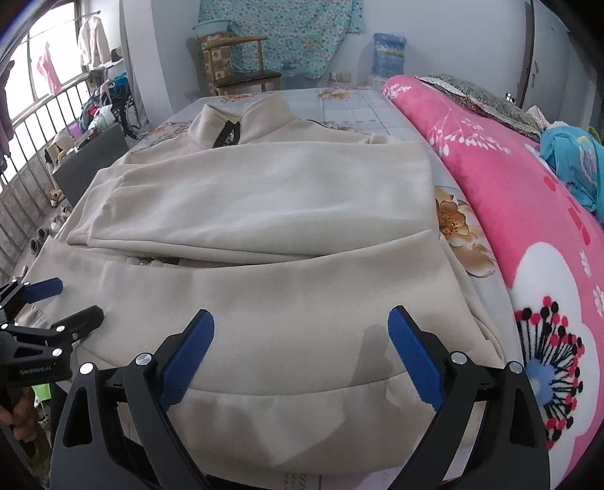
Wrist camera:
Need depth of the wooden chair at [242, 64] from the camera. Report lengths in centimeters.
146.4cm
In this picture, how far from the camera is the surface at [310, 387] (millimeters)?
110mm
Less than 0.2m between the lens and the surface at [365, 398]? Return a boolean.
True
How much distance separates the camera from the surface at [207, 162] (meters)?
0.249m
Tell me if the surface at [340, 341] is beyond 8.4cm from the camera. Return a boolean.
True
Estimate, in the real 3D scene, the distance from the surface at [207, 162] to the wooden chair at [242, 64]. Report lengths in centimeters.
194.2cm
